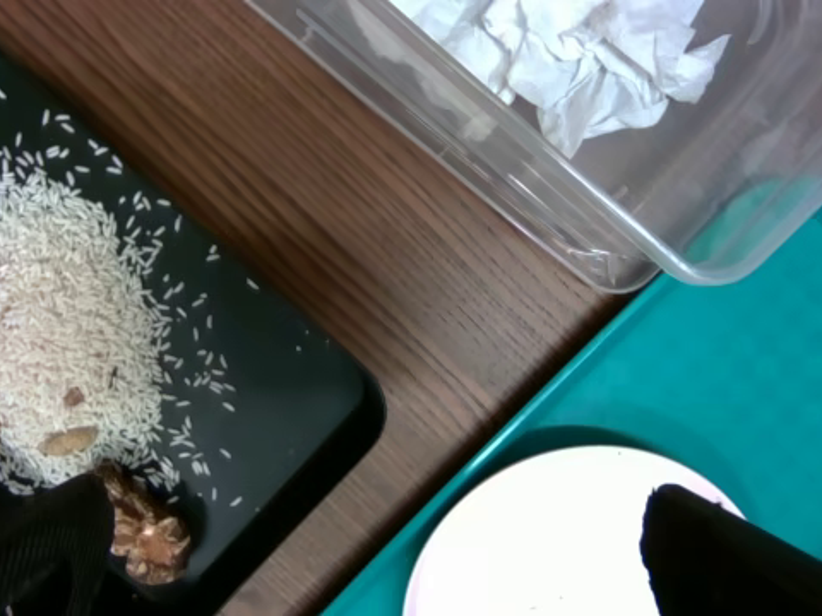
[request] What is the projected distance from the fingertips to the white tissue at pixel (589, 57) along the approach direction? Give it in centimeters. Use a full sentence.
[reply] The gripper's remaining advance to be level with the white tissue at pixel (589, 57) is 18.2 cm.
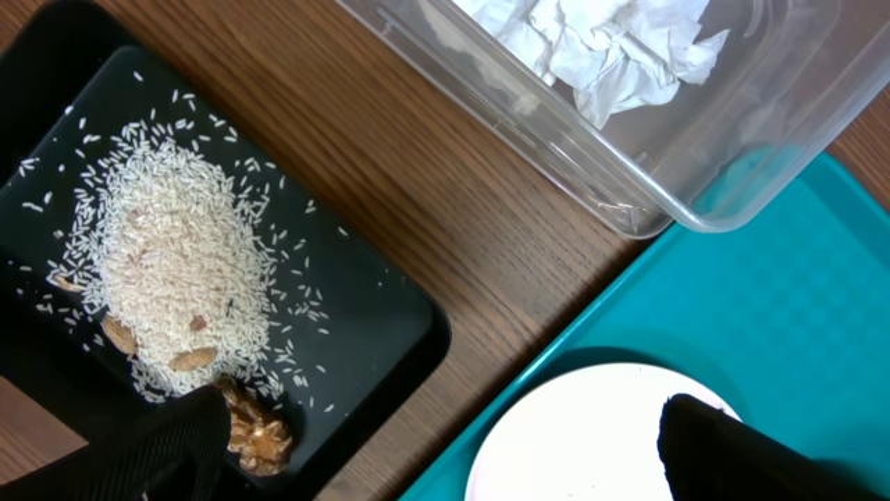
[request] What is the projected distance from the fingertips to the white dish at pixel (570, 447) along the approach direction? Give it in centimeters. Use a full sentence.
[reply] The gripper's remaining advance to be level with the white dish at pixel (570, 447) is 13.6 cm.
